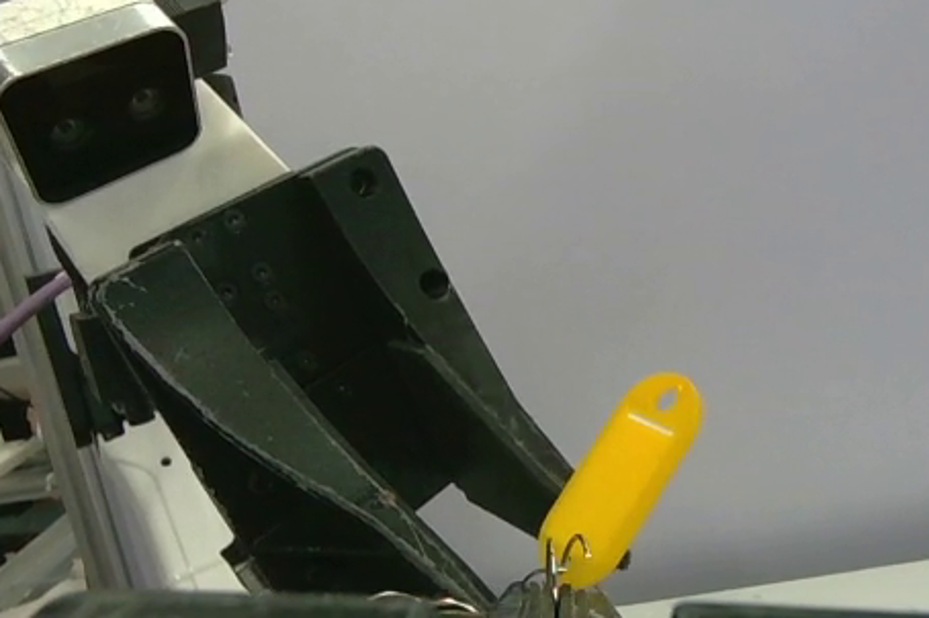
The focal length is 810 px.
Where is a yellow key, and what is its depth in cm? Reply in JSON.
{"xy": [606, 502], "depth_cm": 15.0}
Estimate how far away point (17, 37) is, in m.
0.16
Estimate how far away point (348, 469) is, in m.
0.17
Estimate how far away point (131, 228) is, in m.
0.19
